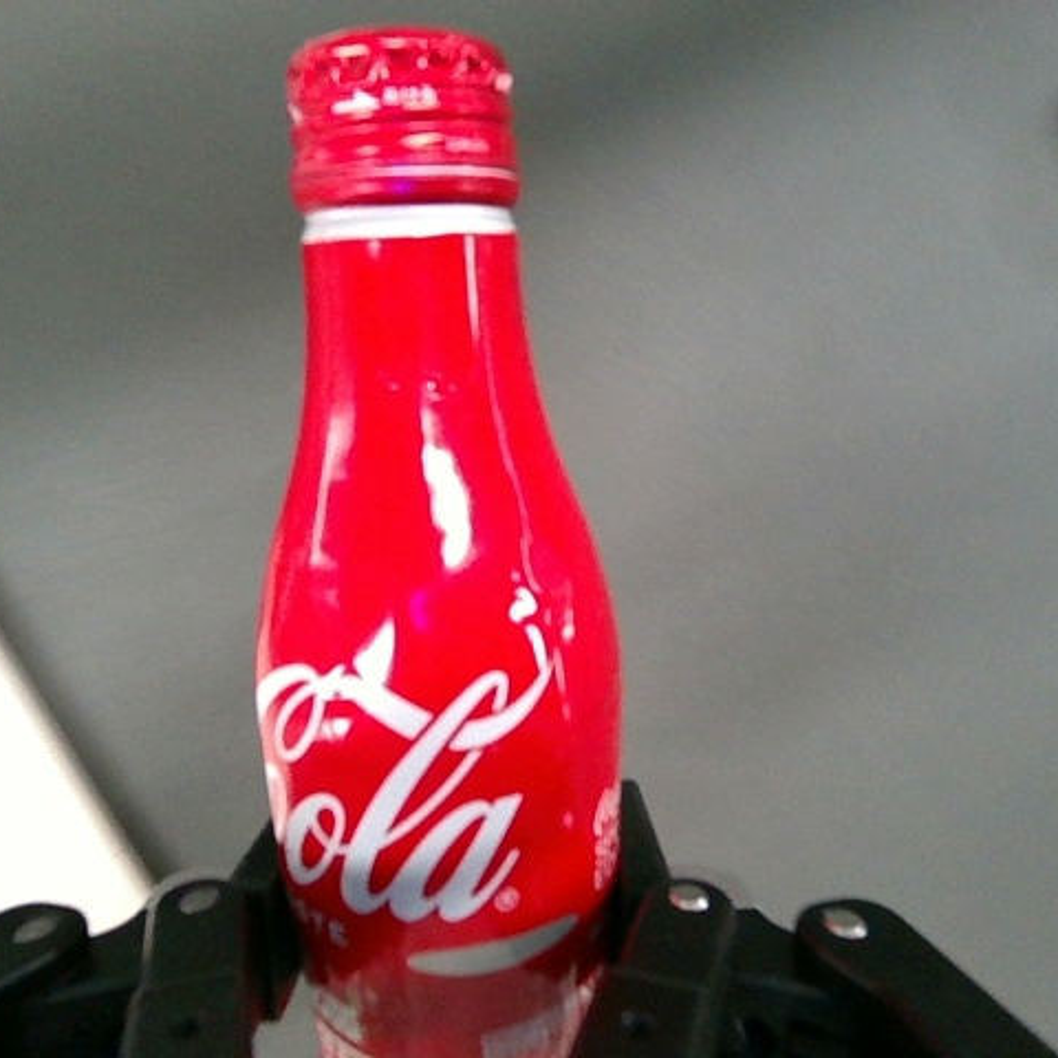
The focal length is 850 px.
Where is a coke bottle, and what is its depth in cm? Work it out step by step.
Location: (441, 666)
Edge pixels: (274, 543), (591, 543)
Apparent size = 591 - 274 = 317 px
Physical size: about 4.0 cm
Distance from the camera = focal length * physical size / apparent size = 850 * 4.0 / 317 = 10.7 cm
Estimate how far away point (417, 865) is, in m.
0.104
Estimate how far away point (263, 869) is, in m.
0.118
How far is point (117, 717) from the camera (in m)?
0.305
